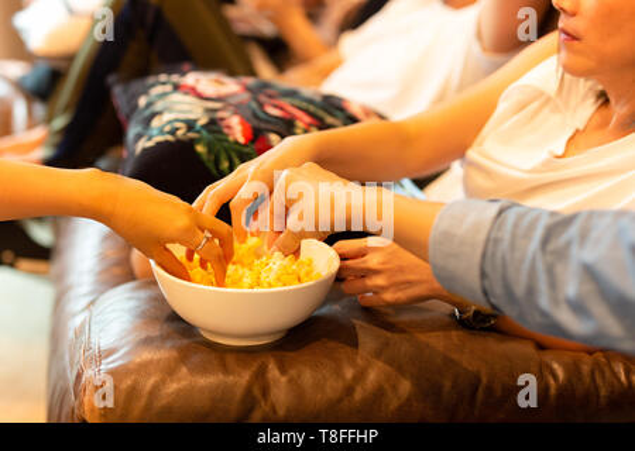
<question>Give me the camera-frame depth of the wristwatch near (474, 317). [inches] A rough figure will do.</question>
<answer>48 in</answer>
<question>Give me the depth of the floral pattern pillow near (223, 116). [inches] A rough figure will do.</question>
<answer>56 in</answer>
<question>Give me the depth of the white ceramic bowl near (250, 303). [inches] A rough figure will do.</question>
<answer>43 in</answer>
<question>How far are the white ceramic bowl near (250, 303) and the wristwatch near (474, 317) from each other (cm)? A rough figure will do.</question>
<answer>28 cm</answer>
